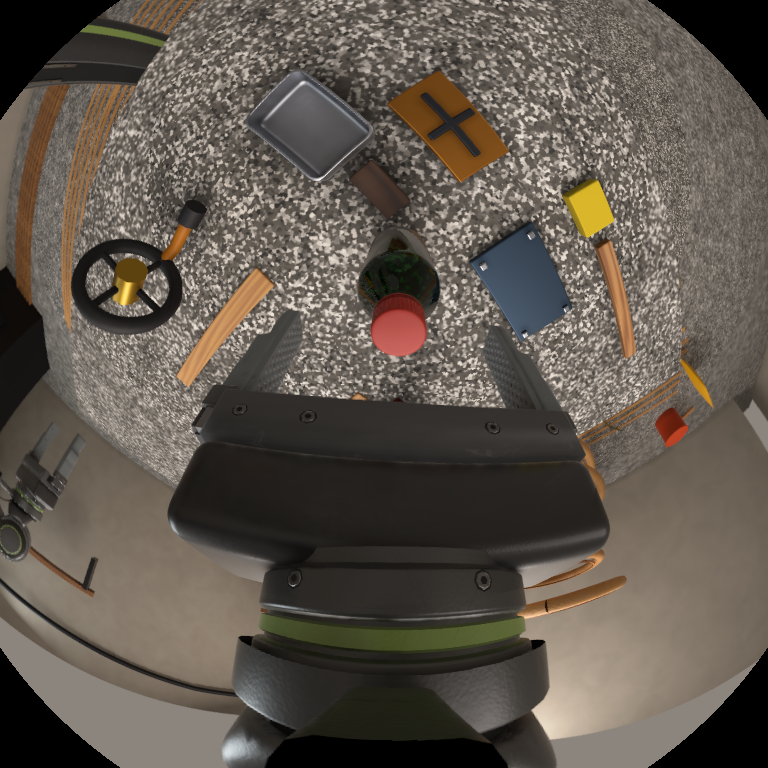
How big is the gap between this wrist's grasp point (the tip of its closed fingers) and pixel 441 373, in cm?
20.7

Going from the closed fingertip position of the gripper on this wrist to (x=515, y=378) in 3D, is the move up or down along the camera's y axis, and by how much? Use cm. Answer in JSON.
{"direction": "down", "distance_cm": 2.9}

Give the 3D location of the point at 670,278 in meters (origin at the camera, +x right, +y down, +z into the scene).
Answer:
(0.396, -0.146, 0.221)

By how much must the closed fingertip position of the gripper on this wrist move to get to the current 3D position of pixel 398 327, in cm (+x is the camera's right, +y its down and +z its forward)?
(0.0, 0.4, -2.7)

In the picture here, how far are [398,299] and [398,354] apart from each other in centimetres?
2.8

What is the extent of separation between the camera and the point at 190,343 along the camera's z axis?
1.107ft

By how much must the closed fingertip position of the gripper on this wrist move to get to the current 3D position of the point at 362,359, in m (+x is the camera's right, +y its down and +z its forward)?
(-0.033, 0.001, 0.186)

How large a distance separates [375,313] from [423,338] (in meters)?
0.027

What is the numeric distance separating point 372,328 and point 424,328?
2.5cm

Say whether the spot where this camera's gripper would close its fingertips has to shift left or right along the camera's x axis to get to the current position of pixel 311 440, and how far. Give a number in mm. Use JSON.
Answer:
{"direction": "left", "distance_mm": 24}

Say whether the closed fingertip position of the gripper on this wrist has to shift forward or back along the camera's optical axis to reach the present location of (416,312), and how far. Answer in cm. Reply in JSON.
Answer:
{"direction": "back", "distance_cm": 3.1}

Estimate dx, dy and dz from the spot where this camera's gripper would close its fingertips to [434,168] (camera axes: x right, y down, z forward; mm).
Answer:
(39, -164, 39)

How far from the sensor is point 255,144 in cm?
17.9

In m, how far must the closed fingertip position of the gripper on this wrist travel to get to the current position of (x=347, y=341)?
0.178

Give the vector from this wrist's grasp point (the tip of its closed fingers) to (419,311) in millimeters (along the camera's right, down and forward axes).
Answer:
(11, -4, -28)

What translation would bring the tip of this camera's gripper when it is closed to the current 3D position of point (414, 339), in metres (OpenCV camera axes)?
(0.009, 0.009, -0.023)

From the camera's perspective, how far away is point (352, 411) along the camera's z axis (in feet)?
0.247

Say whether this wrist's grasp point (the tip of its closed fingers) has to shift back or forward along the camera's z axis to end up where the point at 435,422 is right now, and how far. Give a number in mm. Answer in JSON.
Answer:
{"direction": "back", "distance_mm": 87}

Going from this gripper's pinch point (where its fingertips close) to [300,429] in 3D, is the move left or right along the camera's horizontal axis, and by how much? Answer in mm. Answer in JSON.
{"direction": "left", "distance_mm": 28}

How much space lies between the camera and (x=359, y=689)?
0.019 meters
